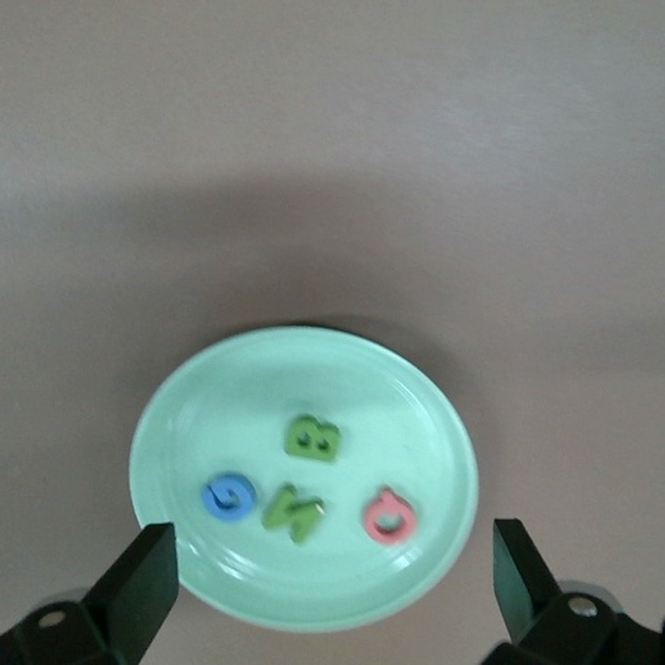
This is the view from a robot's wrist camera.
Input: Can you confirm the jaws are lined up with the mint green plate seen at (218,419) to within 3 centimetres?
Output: no
